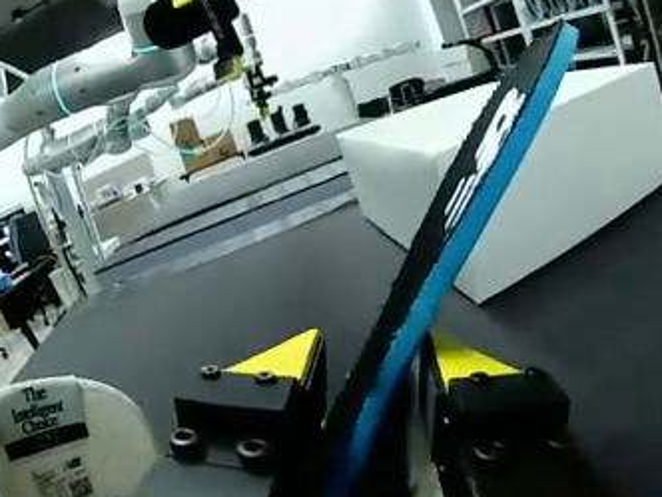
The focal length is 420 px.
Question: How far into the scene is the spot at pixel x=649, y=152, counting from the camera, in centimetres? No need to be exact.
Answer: 35 cm

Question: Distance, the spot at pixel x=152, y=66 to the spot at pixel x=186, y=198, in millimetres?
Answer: 1361 mm

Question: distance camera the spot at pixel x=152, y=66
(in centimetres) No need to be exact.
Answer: 57 cm

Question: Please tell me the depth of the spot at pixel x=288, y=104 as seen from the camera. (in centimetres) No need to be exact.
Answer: 422 cm

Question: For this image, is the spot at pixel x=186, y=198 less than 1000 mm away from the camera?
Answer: No

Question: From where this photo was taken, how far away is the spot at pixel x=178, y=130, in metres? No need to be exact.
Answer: 4.13 m

